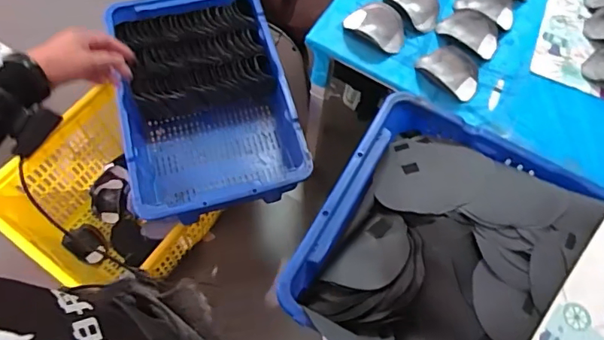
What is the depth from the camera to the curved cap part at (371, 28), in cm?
115.1
